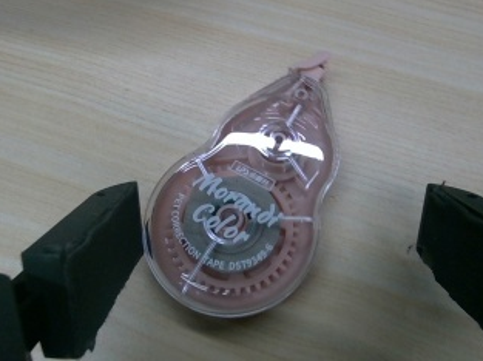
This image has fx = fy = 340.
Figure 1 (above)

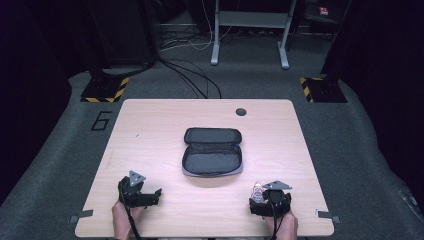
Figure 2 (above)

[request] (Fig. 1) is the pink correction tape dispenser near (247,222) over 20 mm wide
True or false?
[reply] true
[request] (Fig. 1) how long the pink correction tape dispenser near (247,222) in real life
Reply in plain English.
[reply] Roughly 70 mm.
